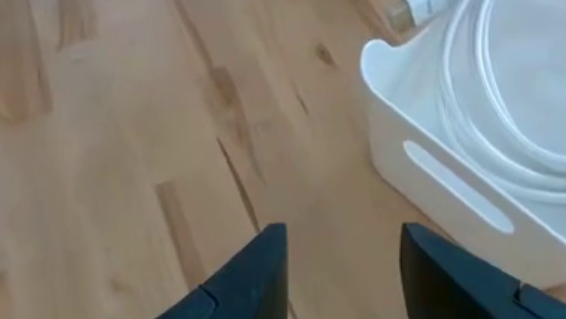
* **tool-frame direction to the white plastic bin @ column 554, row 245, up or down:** down
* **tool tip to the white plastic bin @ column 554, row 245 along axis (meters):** 0.058
